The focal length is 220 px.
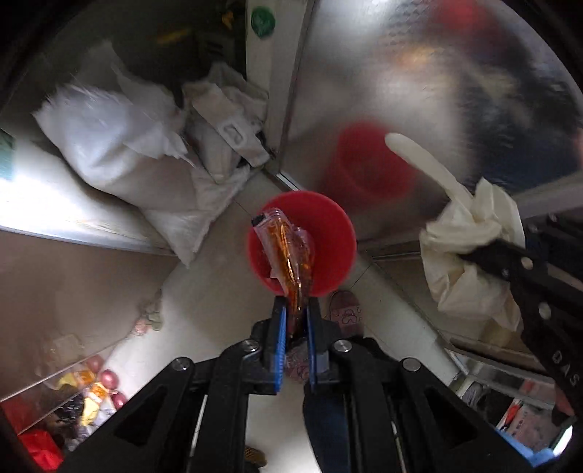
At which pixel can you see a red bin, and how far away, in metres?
[328, 233], 0.535 metres

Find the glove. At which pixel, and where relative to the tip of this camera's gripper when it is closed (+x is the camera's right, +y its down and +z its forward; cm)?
(452, 276), offset (6.6, -2.2, -5.4)

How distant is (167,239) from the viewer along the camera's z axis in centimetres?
46.8

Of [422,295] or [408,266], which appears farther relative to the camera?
[422,295]

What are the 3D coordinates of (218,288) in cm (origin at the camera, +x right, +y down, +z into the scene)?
(-23.1, 13.2, 63.5)

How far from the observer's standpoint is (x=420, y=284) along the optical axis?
495 millimetres

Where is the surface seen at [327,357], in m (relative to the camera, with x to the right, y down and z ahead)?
(0.012, 0.043, 0.076)

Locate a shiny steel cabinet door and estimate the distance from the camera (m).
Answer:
[419,73], 0.133 m

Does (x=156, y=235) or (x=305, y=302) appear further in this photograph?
(x=156, y=235)

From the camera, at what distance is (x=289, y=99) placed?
0.291m

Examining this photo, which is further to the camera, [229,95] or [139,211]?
[139,211]

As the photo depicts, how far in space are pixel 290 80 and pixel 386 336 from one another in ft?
2.526

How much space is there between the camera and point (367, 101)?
21.2 centimetres

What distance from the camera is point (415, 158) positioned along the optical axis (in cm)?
10.1

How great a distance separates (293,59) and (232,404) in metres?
0.321

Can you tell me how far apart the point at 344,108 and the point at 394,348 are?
763 mm

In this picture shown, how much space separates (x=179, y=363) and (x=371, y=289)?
0.695m

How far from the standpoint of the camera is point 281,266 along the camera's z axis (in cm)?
11.4

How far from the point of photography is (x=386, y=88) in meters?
0.179

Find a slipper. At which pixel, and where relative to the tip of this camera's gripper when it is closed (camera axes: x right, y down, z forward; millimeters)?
(344, 313), offset (148, 169, 502)

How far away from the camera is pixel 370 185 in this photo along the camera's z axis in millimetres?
355
